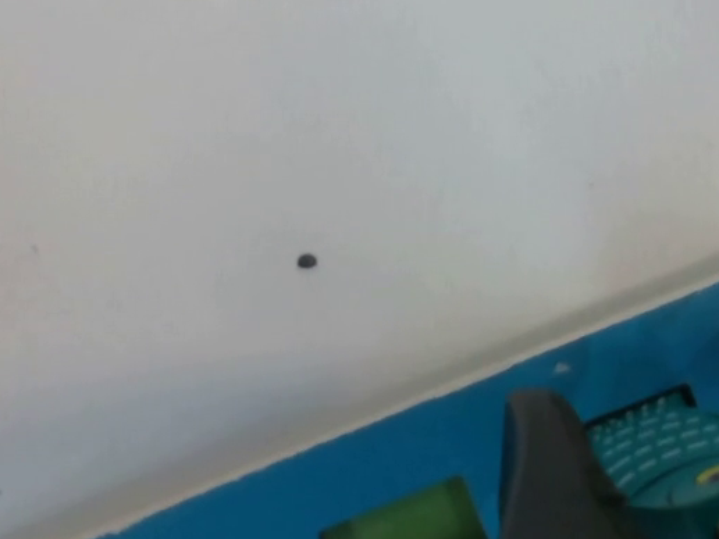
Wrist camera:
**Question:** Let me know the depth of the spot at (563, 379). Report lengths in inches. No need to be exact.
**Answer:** approximately 5 inches

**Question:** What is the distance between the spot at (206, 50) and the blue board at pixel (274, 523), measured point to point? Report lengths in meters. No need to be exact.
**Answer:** approximately 0.08 meters

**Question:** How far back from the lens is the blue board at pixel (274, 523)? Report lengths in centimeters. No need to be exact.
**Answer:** approximately 14 centimeters

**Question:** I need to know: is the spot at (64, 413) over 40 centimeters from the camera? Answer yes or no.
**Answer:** no

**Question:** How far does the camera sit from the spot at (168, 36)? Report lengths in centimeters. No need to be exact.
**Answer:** approximately 14 centimeters

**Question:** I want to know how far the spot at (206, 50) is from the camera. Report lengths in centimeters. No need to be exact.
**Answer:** approximately 14 centimeters

